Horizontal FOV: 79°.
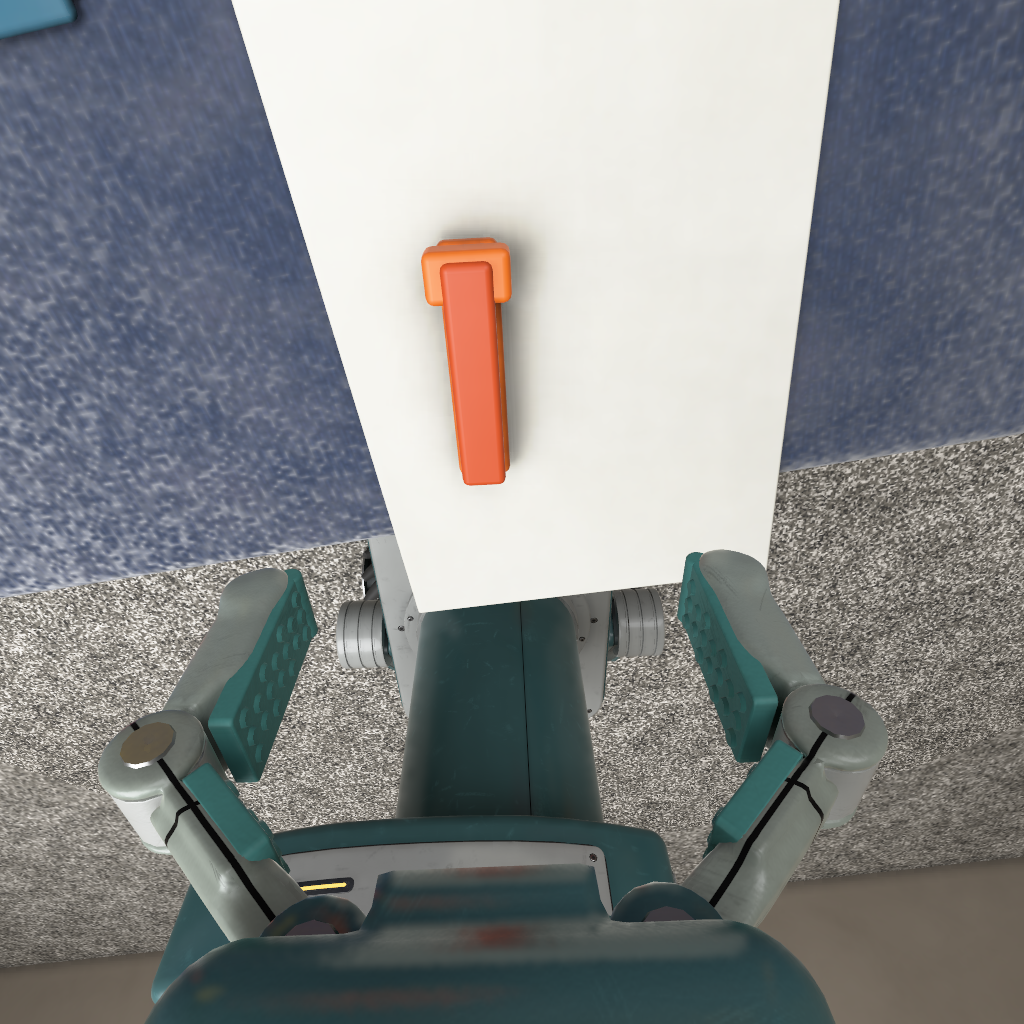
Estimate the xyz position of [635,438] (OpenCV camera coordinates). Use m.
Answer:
(0.053, -0.032, 0.270)

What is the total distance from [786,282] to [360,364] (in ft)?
0.55

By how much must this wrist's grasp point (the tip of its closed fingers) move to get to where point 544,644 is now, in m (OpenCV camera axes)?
(0.033, 0.108, 0.458)

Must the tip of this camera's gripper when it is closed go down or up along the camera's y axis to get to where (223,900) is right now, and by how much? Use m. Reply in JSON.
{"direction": "down", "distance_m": 0.029}

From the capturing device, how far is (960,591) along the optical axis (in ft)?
4.33

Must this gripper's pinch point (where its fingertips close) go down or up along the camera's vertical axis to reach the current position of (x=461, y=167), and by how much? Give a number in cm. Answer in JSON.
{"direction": "up", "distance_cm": 13.0}

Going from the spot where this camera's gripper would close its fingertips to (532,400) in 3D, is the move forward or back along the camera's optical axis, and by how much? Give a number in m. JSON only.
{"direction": "forward", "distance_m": 0.139}

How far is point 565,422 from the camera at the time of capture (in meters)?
0.27

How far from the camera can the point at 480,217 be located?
218 millimetres

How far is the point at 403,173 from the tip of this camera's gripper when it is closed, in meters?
0.16

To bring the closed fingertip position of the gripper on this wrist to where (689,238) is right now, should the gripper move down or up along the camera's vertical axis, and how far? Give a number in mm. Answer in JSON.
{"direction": "up", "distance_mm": 113}

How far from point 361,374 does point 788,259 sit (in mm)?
168

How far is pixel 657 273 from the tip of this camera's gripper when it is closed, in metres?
0.16

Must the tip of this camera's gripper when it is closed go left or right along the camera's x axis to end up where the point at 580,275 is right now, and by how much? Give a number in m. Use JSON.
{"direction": "right", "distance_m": 0.028}

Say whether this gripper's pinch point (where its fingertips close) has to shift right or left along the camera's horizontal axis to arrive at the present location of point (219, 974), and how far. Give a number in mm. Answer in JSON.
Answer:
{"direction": "left", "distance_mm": 21}

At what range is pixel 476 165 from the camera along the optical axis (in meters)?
0.21

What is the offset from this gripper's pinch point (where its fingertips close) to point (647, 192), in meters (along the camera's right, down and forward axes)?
(0.050, -0.125, 0.096)

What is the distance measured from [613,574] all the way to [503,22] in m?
0.23

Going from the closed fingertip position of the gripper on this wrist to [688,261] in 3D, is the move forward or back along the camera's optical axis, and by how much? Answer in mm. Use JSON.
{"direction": "forward", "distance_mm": 109}

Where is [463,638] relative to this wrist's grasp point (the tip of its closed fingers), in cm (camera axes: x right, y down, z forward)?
(-4.2, 10.2, 45.6)
